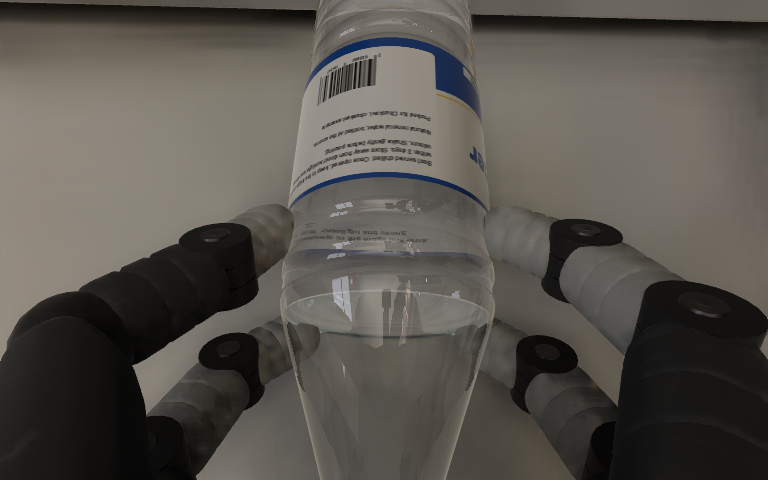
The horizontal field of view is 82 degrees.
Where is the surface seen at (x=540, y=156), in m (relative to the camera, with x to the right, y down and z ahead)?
(0.073, -0.039, 0.204)

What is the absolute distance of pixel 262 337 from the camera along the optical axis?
128 millimetres

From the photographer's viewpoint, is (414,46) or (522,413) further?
(522,413)

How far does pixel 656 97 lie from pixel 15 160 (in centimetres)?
30.6

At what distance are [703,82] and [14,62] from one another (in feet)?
1.154

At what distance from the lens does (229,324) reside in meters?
0.168

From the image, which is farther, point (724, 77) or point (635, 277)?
point (724, 77)

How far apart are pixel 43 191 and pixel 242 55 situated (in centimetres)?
11.2

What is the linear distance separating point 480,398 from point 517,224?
0.249 ft

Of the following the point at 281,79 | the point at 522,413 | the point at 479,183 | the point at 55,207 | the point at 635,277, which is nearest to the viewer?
the point at 635,277

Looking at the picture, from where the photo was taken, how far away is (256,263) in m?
0.108

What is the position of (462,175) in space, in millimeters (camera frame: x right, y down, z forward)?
(21, -17, 117)

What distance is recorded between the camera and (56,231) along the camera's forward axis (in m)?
0.184

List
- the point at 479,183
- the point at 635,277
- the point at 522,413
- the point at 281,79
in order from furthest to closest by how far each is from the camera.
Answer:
1. the point at 281,79
2. the point at 522,413
3. the point at 479,183
4. the point at 635,277

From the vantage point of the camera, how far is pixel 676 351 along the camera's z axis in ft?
0.208

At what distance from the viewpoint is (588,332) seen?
0.170m

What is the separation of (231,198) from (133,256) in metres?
0.045

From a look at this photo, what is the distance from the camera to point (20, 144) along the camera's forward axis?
20.2 cm

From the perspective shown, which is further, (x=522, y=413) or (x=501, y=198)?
(x=501, y=198)

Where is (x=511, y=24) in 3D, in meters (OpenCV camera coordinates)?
(0.070, -0.118, 0.241)

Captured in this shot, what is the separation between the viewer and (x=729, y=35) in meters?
0.240

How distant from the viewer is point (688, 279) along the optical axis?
180 mm

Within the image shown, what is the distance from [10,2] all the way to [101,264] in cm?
17.9
